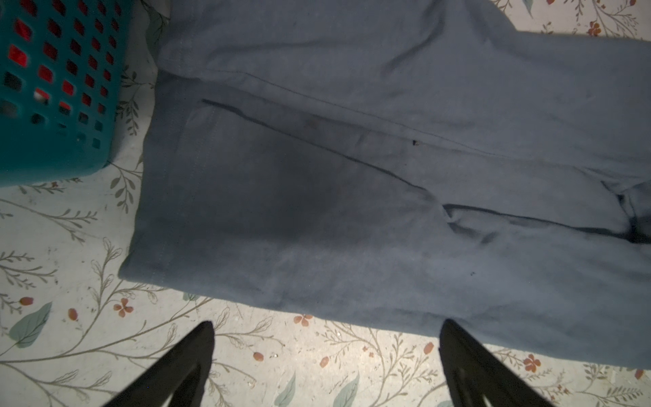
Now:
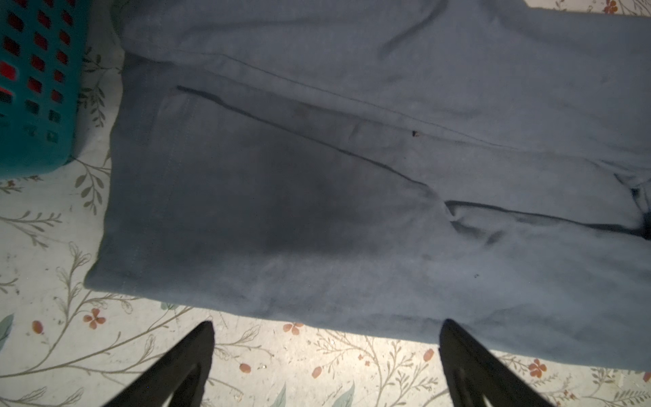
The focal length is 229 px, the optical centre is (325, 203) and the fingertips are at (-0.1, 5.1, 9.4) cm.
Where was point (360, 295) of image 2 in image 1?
[365, 290]
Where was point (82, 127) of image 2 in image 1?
[118, 135]
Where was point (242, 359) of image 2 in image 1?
[256, 348]
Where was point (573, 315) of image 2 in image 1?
[564, 312]
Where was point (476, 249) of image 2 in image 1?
[472, 248]
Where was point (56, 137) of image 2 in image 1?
[99, 143]
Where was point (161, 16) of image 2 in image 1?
[192, 39]
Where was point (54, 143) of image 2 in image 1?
[97, 149]
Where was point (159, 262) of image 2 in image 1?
[183, 256]
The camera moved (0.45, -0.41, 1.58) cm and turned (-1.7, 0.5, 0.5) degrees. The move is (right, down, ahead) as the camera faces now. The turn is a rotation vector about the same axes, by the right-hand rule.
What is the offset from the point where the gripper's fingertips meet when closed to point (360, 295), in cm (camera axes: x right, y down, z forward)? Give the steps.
Same point in image 1: (365, 290)
Lens distortion: small
Without the rotation = (365, 290) rotated by (1.7, -0.5, -0.5) degrees = (363, 282)
Shift in y = 282 − 295 = -13 px
Pixels from centre = 282 − 203 = 79 px
Depth = (focal length × move down − pixels from centre × move ahead) ÷ shift = (229 × (-0.41) − 79 × 1.58) ÷ (-13) = (-93.89 − 124.82) ÷ (-13) = -218.71 ÷ (-13) = 16.8 cm
Right of the camera ≈ 2.6 cm
Down from the camera ≈ 6.3 cm
Offset = (right, down, depth) − fingertips = (2.6, 6.3, 16.8) − (-0.1, 5.1, 9.4) = (2.7, 1.2, 7.4) cm
Is that point where the fingertips would close? no
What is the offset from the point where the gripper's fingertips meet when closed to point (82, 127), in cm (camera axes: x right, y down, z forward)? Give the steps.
Same point in image 1: (118, 135)
Lens distortion: small
Without the rotation = (118, 135) rotated by (1.7, -0.5, -0.5) degrees = (112, 129)
Shift in x = 112 − 82 = 30 px
Pixels from centre = 112 − 325 = -213 px
Depth = (focal length × move right − pixels from centre × move ahead) ÷ shift = (229 × 0.45 − (-213) × 1.58) ÷ 30 = (103.05 − (-336.54)) ÷ 30 = 439.59 ÷ 30 = 14.7 cm
Right of the camera ≈ -15.7 cm
Down from the camera ≈ -4.6 cm
Offset = (right, down, depth) − fingertips = (-15.7, -4.6, 14.7) − (-0.1, 5.1, 9.4) = (-15.6, -9.7, 5.3) cm
Is that point where the fingertips would close? no
